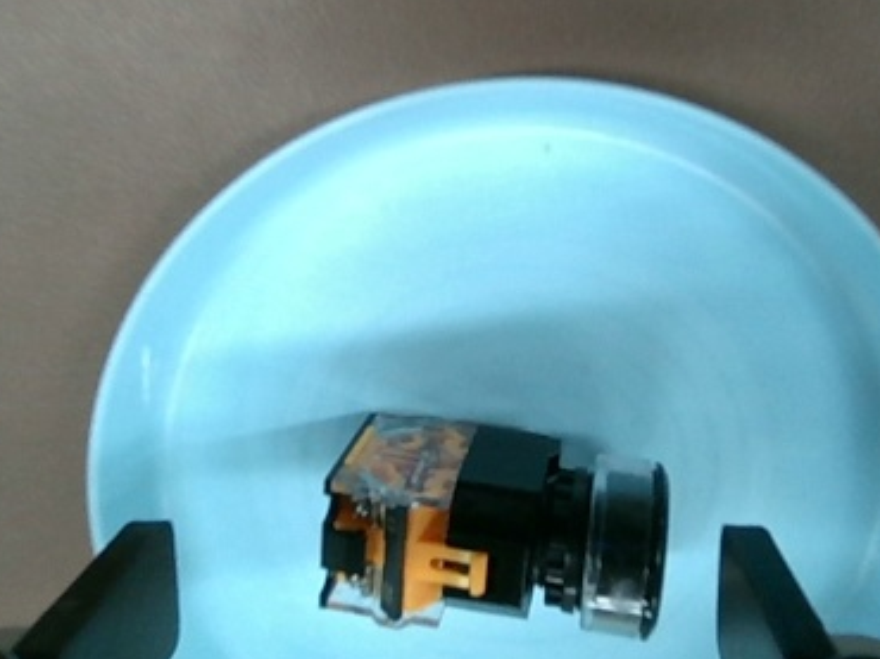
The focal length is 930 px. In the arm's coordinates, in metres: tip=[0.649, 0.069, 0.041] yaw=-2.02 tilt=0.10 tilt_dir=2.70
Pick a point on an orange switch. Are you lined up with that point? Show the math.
Orange switch: pixel (491, 519)
Going straight down, the gripper lands at: (449, 547)
Error right in the picture ~ 0.008 m
Error up in the picture ~ 0.004 m
Picture right, in the arm's axes = (cos(yaw), sin(yaw)) = (cos(-2.02), sin(-2.02)) = (-0.434, -0.901)
Picture up, in the arm's axes = (-sin(yaw), cos(yaw)) = (0.901, -0.434)
Move = error right * picture right + error up * picture up = 0.008 * (-0.434, -0.901) + 0.004 * (0.901, -0.434) = (0.000, -0.009) m
Goal = tip + move = (0.649, 0.069) + (0.000, -0.009) = (0.649, 0.060) m
Distance to move = sqrt(0.000**2 + (-0.009)**2) = 0.009 m
Lined up (within 0.02 m)? 0.009 < 0.02, so yes
